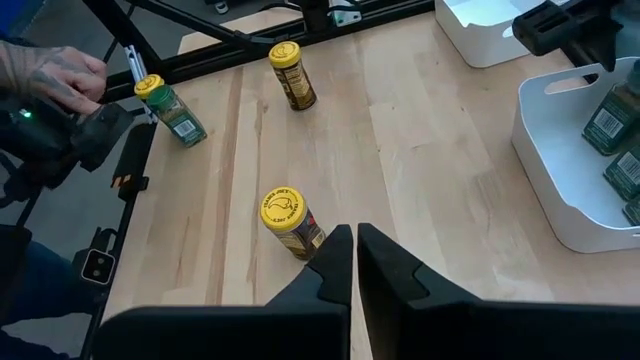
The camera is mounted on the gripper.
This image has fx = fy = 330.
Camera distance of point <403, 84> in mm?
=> 535 mm
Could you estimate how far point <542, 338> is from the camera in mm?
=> 36 mm
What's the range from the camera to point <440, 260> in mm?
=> 373 mm
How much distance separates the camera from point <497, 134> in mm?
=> 440 mm
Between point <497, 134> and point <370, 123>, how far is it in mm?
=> 180 mm
